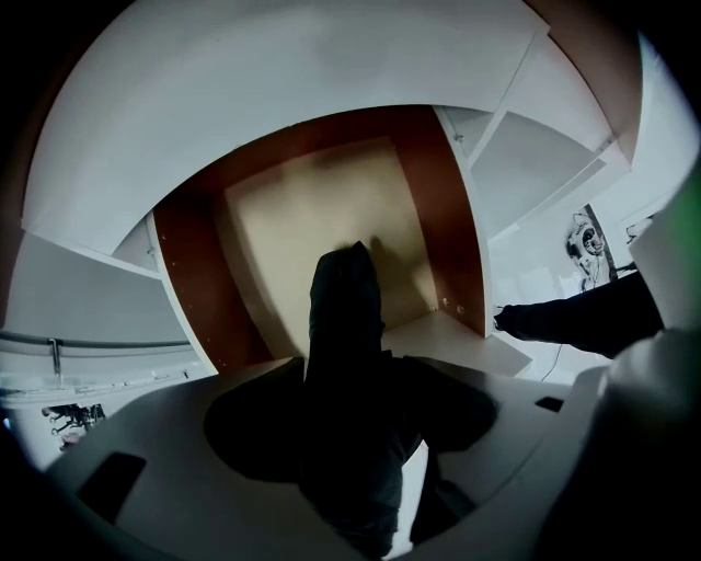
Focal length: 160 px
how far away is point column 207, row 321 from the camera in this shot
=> 13.0 cm
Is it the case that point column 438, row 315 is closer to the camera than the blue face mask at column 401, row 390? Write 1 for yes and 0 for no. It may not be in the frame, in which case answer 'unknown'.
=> unknown
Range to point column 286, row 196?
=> 18.9 cm
